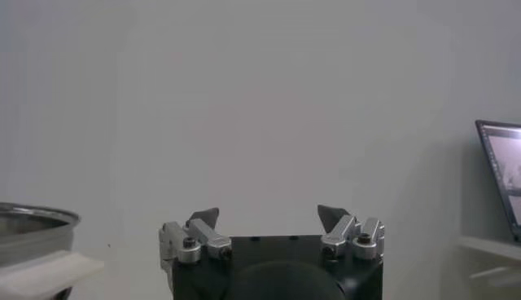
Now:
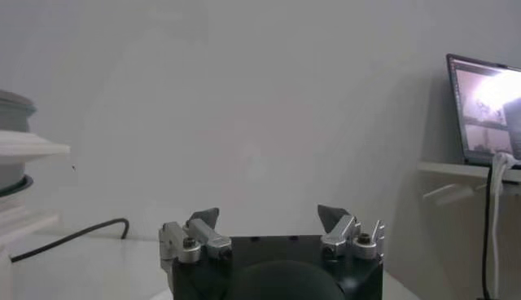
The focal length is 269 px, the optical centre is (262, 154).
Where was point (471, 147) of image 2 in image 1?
[519, 222]
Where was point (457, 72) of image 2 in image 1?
[490, 138]
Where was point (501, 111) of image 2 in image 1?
out of view
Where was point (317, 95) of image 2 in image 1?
[341, 169]
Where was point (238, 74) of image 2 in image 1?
[262, 152]
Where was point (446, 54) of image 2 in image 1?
[475, 120]
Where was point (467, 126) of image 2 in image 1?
[511, 198]
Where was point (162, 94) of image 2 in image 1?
[191, 173]
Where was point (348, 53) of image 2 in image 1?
[371, 126]
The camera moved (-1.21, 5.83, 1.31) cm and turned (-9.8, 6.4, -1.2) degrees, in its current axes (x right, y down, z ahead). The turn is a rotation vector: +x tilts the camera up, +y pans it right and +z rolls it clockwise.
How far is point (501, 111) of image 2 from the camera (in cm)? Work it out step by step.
Match in image 1: out of view, so can't triangulate
Depth: about 58.0 cm
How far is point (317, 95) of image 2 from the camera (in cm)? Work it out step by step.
Match in image 1: (341, 169)
Lens distortion: small
With the camera's turn undone = (341, 169) rotated by (9.8, -6.4, 1.2) degrees = (310, 124)
Parallax in y = 124 - 95 = 29 px
Pixels from centre = 124 - 154 = -30 px
Depth = (focal length * move down - pixels from centre * move ahead) / parallax = (269 * 5.83 - (-30) * 1.31) / 29 = (1568.27 - (-39.3)) / 29 = 1607.57 / 29 = 55.4 cm
